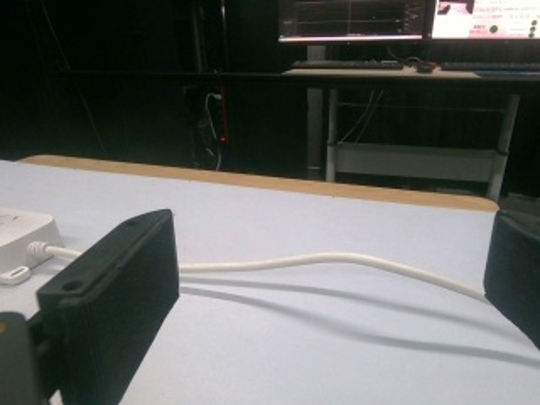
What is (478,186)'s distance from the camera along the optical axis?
1878mm

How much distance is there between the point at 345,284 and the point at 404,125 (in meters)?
2.09

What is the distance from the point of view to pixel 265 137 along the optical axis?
87.60 inches

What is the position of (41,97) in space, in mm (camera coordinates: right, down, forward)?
(-876, -405, 1448)

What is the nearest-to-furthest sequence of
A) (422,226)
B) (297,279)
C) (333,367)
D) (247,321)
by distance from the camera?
(333,367), (247,321), (297,279), (422,226)

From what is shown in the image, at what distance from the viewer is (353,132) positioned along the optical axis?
2.30 metres

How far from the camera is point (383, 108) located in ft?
7.19

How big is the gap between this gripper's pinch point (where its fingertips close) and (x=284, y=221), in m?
0.28

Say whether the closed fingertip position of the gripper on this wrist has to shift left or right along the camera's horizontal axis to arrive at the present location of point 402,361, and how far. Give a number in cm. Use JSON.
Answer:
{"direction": "right", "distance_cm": 6.5}

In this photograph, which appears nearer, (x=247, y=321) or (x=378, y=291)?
(x=247, y=321)

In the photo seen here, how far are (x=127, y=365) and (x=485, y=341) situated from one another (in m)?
0.23

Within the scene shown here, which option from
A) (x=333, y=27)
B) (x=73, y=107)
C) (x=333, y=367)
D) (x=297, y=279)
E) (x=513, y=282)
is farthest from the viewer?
(x=333, y=27)

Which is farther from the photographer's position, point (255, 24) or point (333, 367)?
point (255, 24)

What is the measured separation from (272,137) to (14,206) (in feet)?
5.98

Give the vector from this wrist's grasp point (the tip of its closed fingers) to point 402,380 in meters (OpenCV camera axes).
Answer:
(0.060, 0.095, 0.092)

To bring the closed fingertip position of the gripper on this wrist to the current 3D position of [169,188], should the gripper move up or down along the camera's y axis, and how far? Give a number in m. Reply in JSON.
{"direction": "up", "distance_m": 0.026}

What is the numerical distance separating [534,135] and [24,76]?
2542 millimetres

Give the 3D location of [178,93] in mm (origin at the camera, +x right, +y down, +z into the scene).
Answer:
(-415, -494, 1687)

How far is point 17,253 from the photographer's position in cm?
31.0

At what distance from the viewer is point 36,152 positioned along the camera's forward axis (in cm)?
151.3

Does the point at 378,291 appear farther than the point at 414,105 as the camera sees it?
No

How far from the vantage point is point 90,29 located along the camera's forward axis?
1.42 meters

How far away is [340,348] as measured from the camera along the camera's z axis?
0.23 m

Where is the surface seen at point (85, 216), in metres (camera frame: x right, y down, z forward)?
(-0.207, 0.016, 0.422)

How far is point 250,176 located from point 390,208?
24.8 cm

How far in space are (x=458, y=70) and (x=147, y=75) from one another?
113.2 centimetres

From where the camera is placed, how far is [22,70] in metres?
1.42
